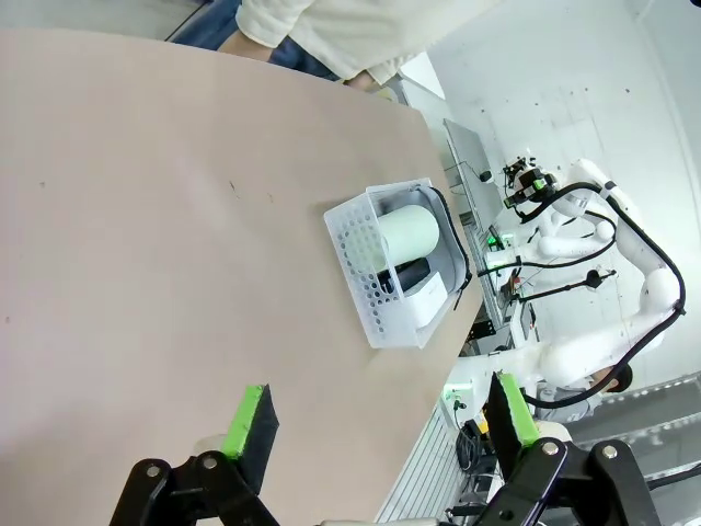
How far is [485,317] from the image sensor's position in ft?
7.43

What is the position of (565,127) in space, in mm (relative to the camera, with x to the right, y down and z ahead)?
(1786, -1176, 2825)

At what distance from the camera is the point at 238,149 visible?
39.9cm

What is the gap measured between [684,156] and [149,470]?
3762 millimetres

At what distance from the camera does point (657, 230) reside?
2.65 m

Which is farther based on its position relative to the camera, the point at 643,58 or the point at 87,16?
the point at 643,58

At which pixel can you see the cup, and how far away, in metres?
(408,230), 0.547 metres

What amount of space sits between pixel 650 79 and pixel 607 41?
0.48 metres

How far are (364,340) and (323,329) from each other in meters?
0.09

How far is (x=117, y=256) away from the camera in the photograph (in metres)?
0.26

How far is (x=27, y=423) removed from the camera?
0.17 m

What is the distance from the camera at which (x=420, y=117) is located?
1.04 m

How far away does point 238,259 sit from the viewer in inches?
14.40

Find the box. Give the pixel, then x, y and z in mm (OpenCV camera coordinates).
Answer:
(431, 299), at (117, 45, 571)

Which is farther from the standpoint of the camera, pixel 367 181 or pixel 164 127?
pixel 367 181

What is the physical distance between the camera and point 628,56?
2.36 meters

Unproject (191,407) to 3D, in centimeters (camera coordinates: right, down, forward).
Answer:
(-12.5, 10.8, 28.1)

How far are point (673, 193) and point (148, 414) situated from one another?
370.4 cm

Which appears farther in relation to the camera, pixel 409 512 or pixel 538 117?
pixel 538 117
